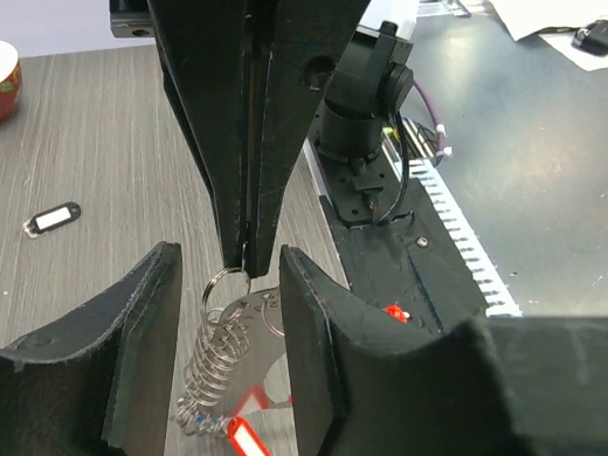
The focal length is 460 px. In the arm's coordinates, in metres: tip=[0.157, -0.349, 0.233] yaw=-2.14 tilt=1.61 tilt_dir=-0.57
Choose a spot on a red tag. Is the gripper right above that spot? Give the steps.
Red tag: at (248, 447)
Spot straight below the gripper: (229, 253)
Error right in the image ≈ -0.001 m
Error up in the image ≈ -0.011 m
Image right, in the arm's axes = (cos(yaw), sin(yaw)) = (cos(-2.14), sin(-2.14)) = (-0.539, -0.842)
Image up, in the arm's axes = (-sin(yaw), cos(yaw)) = (0.842, -0.539)
Move = error right × image right + error up × image up = -0.001 × (-0.539, -0.842) + (-0.011) × (0.842, -0.539) = (-0.009, 0.007) m
Target = tip + move = (0.157, -0.349) + (-0.009, 0.007) = (0.148, -0.342) m
Distance to move = √((-0.009)² + 0.007²) = 0.011 m
Lined up (within 0.02 m)? 0.011 < 0.02, so yes
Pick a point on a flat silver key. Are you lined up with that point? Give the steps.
Flat silver key: at (268, 318)
Spot straight below the gripper: (229, 253)
Error right in the image ≈ 0.013 m
Error up in the image ≈ -0.001 m
Image right, in the arm's axes = (cos(yaw), sin(yaw)) = (cos(-2.14), sin(-2.14)) = (-0.539, -0.842)
Image up, in the arm's axes = (-sin(yaw), cos(yaw)) = (0.842, -0.539)
Move = error right × image right + error up × image up = 0.013 × (-0.539, -0.842) + (-0.001) × (0.842, -0.539) = (-0.008, -0.010) m
Target = tip + move = (0.157, -0.349) + (-0.008, -0.010) = (0.149, -0.359) m
Distance to move = √((-0.008)² + (-0.010)²) = 0.013 m
Lined up (within 0.02 m)? 0.013 < 0.02, so yes
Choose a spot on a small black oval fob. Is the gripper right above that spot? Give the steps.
Small black oval fob: at (52, 220)
Spot straight below the gripper: (229, 253)
Error right in the image ≈ -0.184 m
Error up in the image ≈ 0.190 m
Image right, in the arm's axes = (cos(yaw), sin(yaw)) = (cos(-2.14), sin(-2.14)) = (-0.539, -0.842)
Image up, in the arm's axes = (-sin(yaw), cos(yaw)) = (0.842, -0.539)
Move = error right × image right + error up × image up = -0.184 × (-0.539, -0.842) + 0.190 × (0.842, -0.539) = (0.259, 0.053) m
Target = tip + move = (0.157, -0.349) + (0.259, 0.053) = (0.416, -0.296) m
Distance to move = √(0.259² + 0.053²) = 0.264 m
Lined up (within 0.02 m)? 0.264 ≥ 0.02, so no
